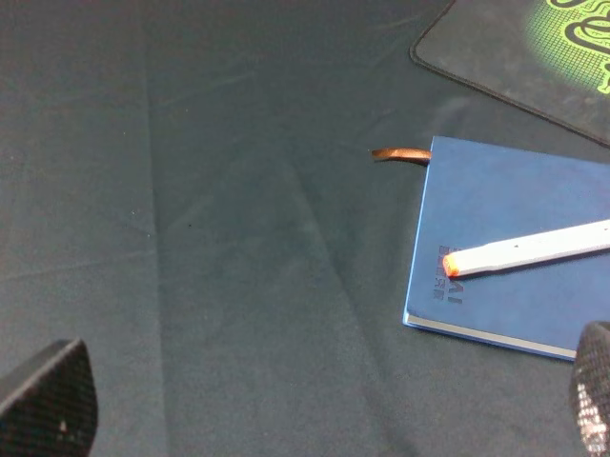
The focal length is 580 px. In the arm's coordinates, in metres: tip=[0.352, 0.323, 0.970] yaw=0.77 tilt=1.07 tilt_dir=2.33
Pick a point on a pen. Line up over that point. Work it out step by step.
Pen: at (529, 249)
Spot straight below the gripper: below the image
Gap right in the image: about 0.141 m
Gap up in the image: about 0.167 m
Image right, in the arm's axes = (cos(yaw), sin(yaw)) = (cos(0.77), sin(0.77)) = (0.718, 0.696)
Image up, in the arm's axes = (-sin(yaw), cos(yaw)) = (-0.696, 0.718)
Move = gap right * image right + gap up * image up = 0.141 * (0.718, 0.696) + 0.167 * (-0.696, 0.718) = (-0.015, 0.218) m
Target = tip + move = (0.352, 0.323) + (-0.015, 0.218) = (0.337, 0.541) m
Distance to move = sqrt((-0.015)^2 + 0.218^2) = 0.219 m
Already lined up (within 0.02 m)? 0.219 >= 0.02, so no
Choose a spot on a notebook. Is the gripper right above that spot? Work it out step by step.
Notebook: at (515, 190)
Spot straight below the gripper: below the image
Gap right in the image: about 0.146 m
Gap up in the image: about 0.222 m
Image right, in the arm's axes = (cos(yaw), sin(yaw)) = (cos(0.77), sin(0.77)) = (0.718, 0.696)
Image up, in the arm's axes = (-sin(yaw), cos(yaw)) = (-0.696, 0.718)
Move = gap right * image right + gap up * image up = 0.146 * (0.718, 0.696) + 0.222 * (-0.696, 0.718) = (-0.050, 0.261) m
Target = tip + move = (0.352, 0.323) + (-0.050, 0.261) = (0.302, 0.584) m
Distance to move = sqrt((-0.050)^2 + 0.261^2) = 0.266 m
Lined up (within 0.02 m)? 0.266 >= 0.02, so no
